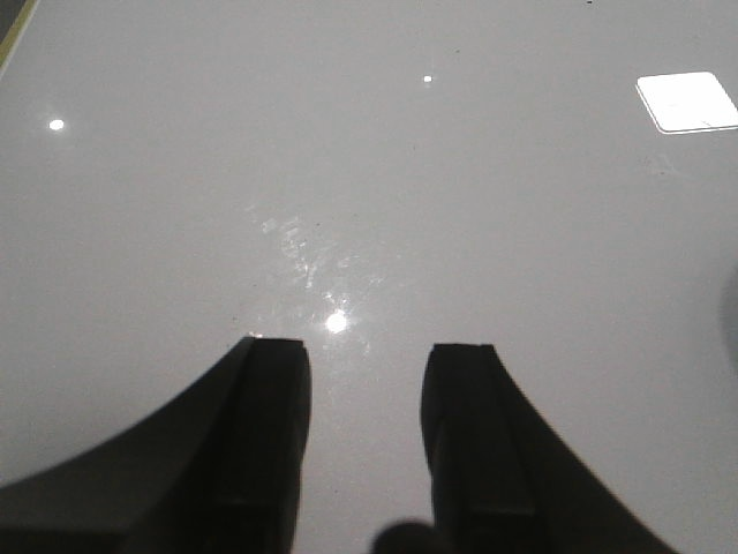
Please identify which of the spot at pixel 168,217 and the spot at pixel 544,20 is nearest the camera.
=> When the spot at pixel 168,217 and the spot at pixel 544,20 are compared by distance to the camera, the closer is the spot at pixel 168,217.
Please identify which of the spot at pixel 654,134 and the spot at pixel 712,37 is nearest the camera.
=> When the spot at pixel 654,134 and the spot at pixel 712,37 are compared by distance to the camera, the closer is the spot at pixel 654,134.
Please identify which of the spot at pixel 462,285 and the spot at pixel 654,85 is nearest the camera.
=> When the spot at pixel 462,285 and the spot at pixel 654,85 are compared by distance to the camera, the closer is the spot at pixel 462,285.
How far back from the lens is the spot at pixel 187,256 (inches)? Roughly is fine.
=> The depth of the spot at pixel 187,256 is 17 inches.
what's the real distance the spot at pixel 712,37 to the spot at pixel 462,285
[inches] Roughly is fine.
=> Going straight from the spot at pixel 712,37 to the spot at pixel 462,285 covers 15 inches.
